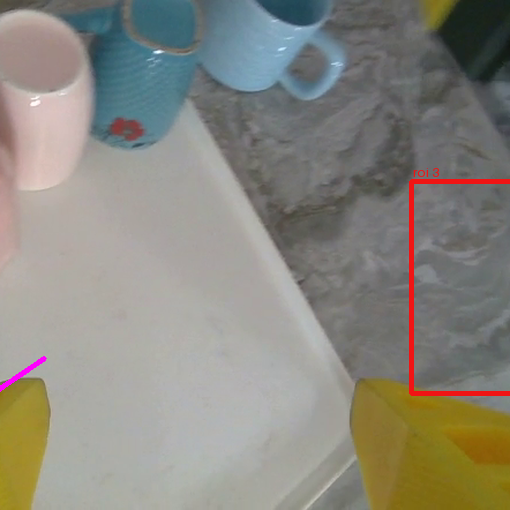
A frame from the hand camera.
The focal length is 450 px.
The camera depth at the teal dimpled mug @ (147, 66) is 27 cm.
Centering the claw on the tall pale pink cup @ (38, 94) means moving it 8 cm left and 4 cm up.
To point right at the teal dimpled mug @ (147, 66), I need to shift 3 cm left and 5 cm up.
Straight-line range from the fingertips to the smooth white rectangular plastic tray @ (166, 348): 24 cm.
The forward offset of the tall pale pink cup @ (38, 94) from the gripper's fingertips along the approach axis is 17 cm.
